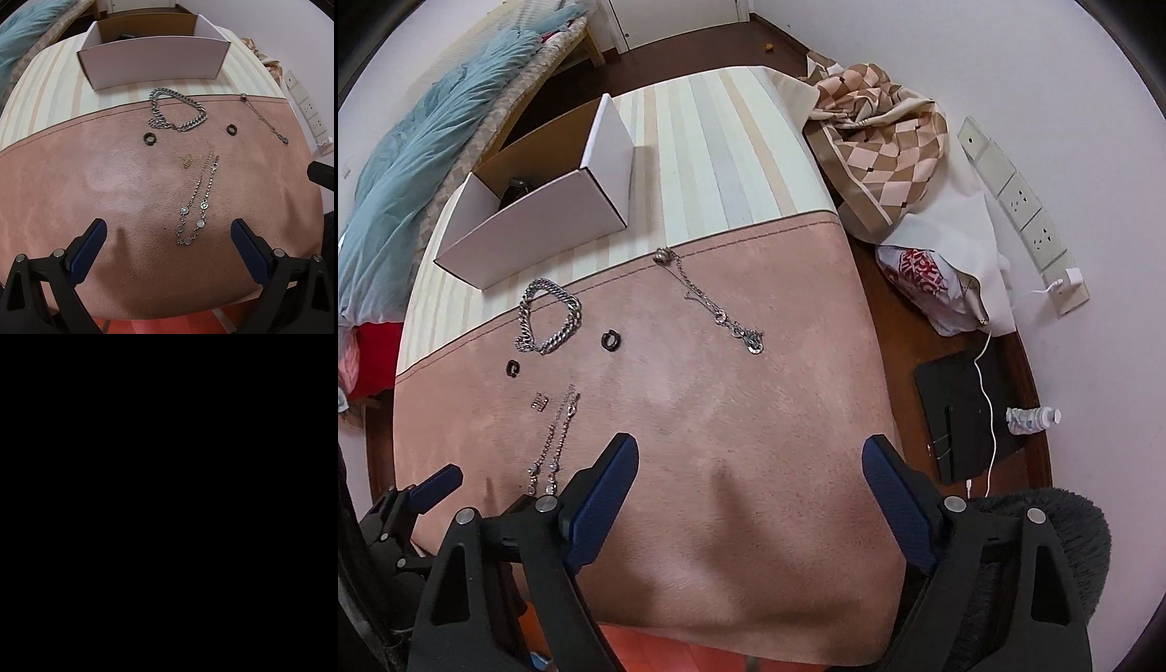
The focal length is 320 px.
Operator: Tell me the distance from the camera to the open white cardboard box at (541, 232). Use centimetres. Number only.
Robot: 19.6
Operator: Give me the range from the camera to the checked cloth at (877, 150). Use centimetres. Number only.
Robot: 53.0
Operator: how about the surface at (531, 285), is it farther than 9cm from the camera
Robot: Yes
Operator: please estimate depth for the black stand at (964, 409)
Use centimetres. Number only.
Robot: 53.4
